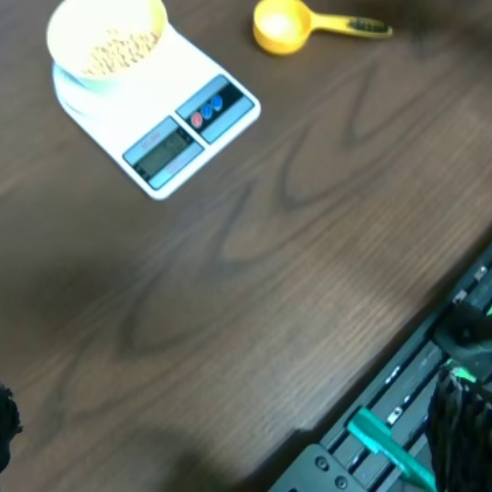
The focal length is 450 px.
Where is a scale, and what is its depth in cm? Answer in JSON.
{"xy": [164, 118], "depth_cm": 46.7}
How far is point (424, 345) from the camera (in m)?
0.37
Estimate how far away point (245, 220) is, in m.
0.44
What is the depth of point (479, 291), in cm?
38.4
